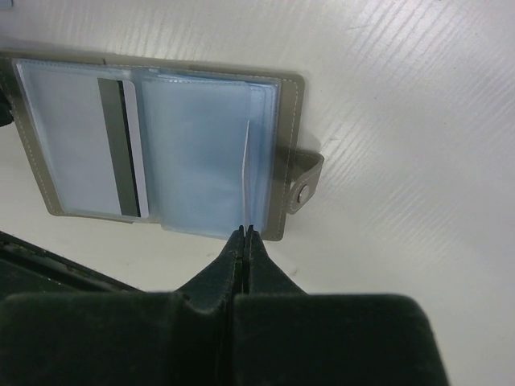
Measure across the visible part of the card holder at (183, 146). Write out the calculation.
Real size: about 17.7 cm
Opposite edges: (18, 128), (321, 163)
Size in the image = sqrt((321 - 18)^2 + (163 - 128)^2) = 305 px
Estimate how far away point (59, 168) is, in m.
0.188
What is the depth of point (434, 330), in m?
0.250
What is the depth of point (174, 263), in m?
0.235
